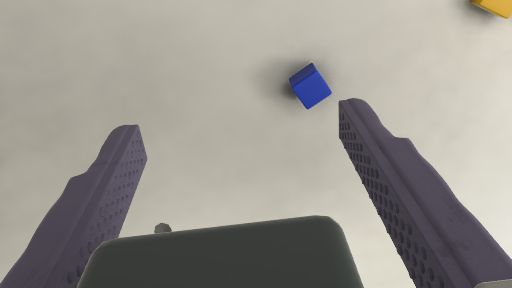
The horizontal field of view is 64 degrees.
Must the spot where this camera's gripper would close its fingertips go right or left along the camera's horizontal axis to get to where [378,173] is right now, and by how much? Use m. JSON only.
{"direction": "right", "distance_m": 0.042}

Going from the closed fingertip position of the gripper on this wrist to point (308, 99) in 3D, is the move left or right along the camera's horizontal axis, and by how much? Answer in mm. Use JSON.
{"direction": "right", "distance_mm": 58}

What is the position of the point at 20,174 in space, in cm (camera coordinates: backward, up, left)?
(-46.3, -3.5, 26.9)

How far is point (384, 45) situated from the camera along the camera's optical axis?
40.8cm

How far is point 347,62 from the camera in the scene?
41.5 cm

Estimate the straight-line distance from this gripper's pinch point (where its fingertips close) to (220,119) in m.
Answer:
0.274

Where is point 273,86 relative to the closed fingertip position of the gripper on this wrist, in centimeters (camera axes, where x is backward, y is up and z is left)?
(-25.6, 5.4, -2.5)

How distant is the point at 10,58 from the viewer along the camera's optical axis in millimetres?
404

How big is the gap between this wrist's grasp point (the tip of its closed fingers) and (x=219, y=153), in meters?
0.292

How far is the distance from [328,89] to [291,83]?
0.037 meters

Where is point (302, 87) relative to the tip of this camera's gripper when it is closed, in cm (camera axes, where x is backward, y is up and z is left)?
(-22.6, 4.9, -5.1)

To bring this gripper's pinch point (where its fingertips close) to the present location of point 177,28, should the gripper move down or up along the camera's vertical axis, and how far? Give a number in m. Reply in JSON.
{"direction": "up", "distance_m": 0.107}

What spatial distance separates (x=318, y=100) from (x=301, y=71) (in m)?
0.036

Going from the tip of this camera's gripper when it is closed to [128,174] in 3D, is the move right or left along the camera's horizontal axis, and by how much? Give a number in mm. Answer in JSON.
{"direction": "left", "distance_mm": 39}

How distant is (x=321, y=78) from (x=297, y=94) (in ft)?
0.090

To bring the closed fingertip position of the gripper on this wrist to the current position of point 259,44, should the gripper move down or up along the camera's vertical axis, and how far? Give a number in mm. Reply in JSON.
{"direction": "up", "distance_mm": 93}

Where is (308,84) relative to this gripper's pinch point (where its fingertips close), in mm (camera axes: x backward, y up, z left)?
(-225, 52, -57)

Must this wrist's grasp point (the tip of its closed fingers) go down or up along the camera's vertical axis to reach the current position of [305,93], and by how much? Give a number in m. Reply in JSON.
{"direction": "up", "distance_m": 0.044}

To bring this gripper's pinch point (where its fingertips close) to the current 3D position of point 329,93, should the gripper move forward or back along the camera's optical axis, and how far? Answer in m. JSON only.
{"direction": "forward", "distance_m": 0.229}

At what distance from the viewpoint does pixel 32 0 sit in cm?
38.0
